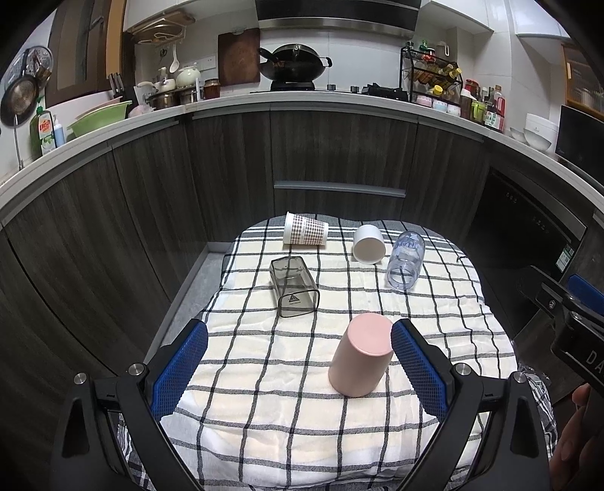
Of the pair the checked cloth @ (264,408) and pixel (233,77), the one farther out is pixel (233,77).
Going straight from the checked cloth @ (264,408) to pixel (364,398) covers 132 mm.
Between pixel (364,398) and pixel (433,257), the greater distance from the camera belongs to pixel (433,257).
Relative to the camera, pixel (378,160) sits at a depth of 865 mm.
